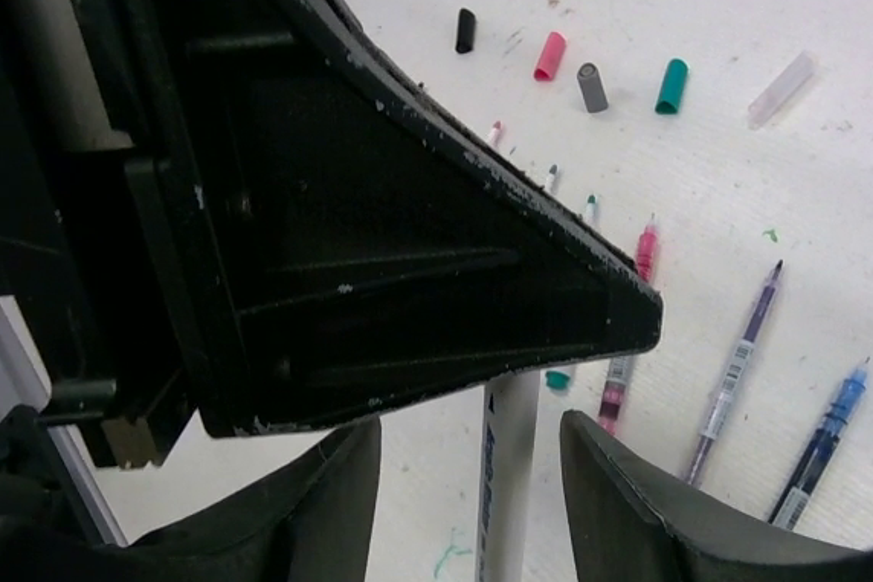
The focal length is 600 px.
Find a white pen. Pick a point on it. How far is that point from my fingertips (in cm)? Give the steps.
Where the fingertips would meet: pixel (467, 401), depth ≈ 14.9 cm
White pen: pixel (499, 520), depth ≈ 14.5 cm
Ahead = object depth − fingertip depth = 14.5 − 14.9 = -0.4 cm
Right of the fingertips ≈ 0.8 cm
Down from the fingertips ≈ 2.8 cm
Total distance = √(ahead² + right² + down²) = √((-0.4)² + 0.8² + 2.8²) = 2.9 cm
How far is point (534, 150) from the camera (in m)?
0.37
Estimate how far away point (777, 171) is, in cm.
30.5
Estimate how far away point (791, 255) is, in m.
0.29
